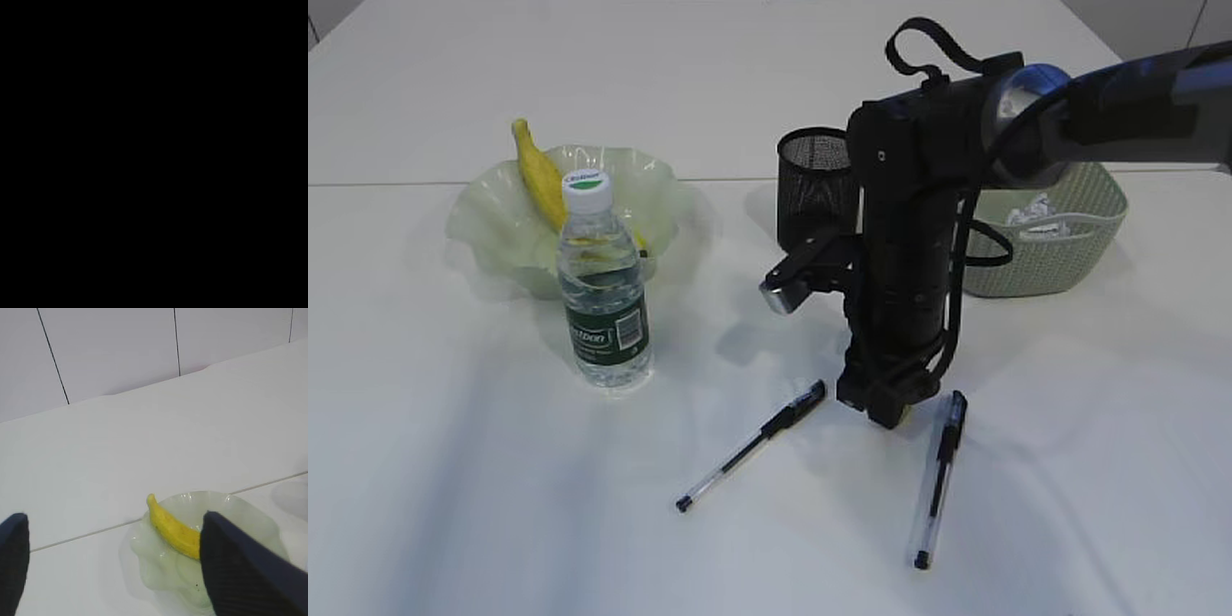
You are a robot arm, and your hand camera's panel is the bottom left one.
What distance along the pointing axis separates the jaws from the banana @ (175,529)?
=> 13.3 in.
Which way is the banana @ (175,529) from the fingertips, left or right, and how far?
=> 4.2 in to the right.
